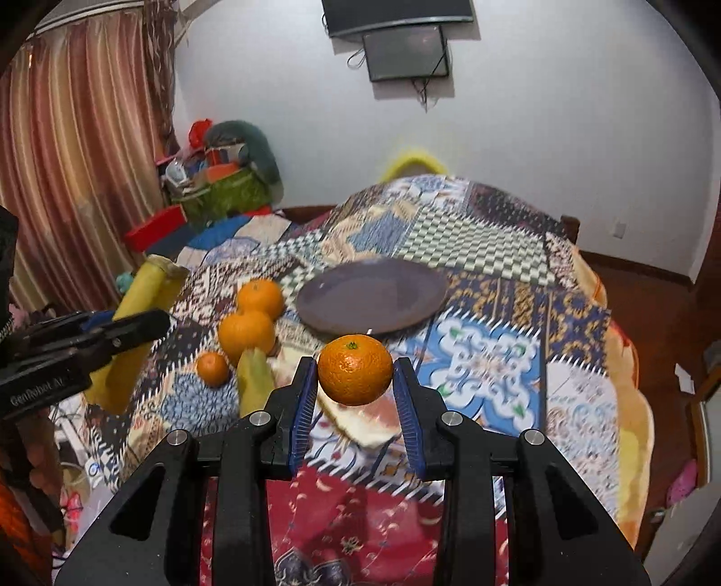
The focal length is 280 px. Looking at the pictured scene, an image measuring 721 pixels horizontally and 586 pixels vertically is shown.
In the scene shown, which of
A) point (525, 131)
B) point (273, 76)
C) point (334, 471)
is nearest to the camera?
point (334, 471)

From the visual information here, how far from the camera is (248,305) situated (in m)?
0.326

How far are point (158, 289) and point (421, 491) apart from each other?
215 millimetres

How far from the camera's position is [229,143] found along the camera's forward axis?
1.415 meters

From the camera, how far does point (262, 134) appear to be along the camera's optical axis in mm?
1436

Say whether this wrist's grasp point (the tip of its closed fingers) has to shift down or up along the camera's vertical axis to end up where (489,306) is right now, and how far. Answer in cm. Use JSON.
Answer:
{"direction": "up", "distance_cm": 2.8}

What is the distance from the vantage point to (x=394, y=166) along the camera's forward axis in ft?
4.458

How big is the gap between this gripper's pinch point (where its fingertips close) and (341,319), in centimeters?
19.9

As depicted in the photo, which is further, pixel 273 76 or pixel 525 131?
pixel 273 76

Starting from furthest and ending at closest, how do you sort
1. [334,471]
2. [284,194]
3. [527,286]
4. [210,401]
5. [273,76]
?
[284,194], [273,76], [527,286], [210,401], [334,471]

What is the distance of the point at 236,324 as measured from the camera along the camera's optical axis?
27.7cm

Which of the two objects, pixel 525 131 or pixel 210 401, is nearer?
pixel 210 401

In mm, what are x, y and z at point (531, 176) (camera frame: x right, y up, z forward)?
(917, 628, 1104)

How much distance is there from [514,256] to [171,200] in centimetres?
205.6

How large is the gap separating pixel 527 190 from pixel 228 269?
1.422 metres

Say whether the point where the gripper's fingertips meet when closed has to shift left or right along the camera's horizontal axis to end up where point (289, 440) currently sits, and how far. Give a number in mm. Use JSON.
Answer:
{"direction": "left", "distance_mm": 18}

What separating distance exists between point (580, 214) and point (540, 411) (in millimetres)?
1501

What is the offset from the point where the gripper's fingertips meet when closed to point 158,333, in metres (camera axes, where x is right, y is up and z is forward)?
(-0.113, 0.017, 0.003)

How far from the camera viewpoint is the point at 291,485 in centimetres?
17.1

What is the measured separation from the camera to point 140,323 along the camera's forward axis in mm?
121

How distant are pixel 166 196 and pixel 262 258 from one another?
164.2 centimetres

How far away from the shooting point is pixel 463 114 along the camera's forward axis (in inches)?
41.64

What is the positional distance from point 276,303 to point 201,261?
748 mm

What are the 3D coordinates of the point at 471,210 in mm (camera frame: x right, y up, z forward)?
(253, 189, 535)

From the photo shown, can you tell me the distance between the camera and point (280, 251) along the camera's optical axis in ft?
1.860

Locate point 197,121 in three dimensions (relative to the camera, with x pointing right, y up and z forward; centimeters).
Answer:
(-114.3, 130.9, 151.8)
